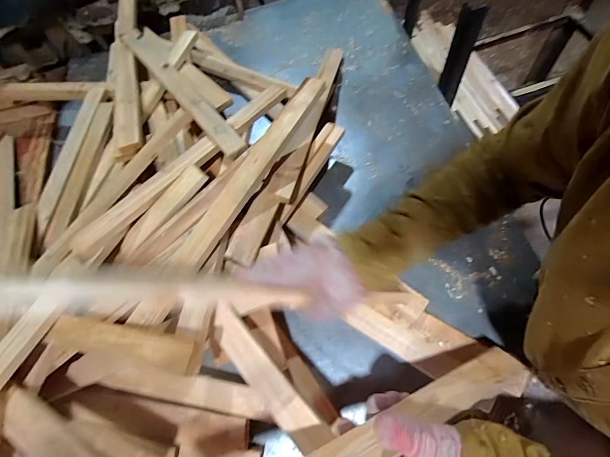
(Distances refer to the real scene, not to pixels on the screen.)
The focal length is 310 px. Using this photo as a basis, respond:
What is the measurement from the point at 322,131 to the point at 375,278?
0.37m

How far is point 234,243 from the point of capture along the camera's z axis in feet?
1.46

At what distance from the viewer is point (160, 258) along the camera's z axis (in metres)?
0.46

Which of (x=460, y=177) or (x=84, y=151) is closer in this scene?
(x=460, y=177)

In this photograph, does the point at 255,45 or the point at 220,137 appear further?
the point at 255,45

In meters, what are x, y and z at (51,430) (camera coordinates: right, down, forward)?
(-0.294, 0.235, 0.358)

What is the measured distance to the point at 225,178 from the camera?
512 millimetres

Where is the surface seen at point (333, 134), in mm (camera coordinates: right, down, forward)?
(53, -177, 582)

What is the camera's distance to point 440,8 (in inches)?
73.51

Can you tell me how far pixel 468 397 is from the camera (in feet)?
1.13

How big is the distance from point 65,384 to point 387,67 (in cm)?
86.5

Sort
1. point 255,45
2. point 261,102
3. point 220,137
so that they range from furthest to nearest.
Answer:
point 255,45 → point 261,102 → point 220,137

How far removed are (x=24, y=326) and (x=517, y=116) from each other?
0.65m

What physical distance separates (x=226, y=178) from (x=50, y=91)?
555mm

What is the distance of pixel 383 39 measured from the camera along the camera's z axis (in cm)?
75.4

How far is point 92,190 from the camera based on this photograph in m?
0.60

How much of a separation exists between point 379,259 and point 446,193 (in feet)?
0.33

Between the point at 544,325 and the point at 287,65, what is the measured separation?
0.76 m

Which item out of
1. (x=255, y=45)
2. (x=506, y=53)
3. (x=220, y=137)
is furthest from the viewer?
(x=506, y=53)

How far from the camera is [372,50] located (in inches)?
29.52

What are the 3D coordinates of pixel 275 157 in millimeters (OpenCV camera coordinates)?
(-46, -111, 482)

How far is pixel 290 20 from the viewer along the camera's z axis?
0.85 metres

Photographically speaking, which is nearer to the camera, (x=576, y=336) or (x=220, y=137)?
(x=576, y=336)
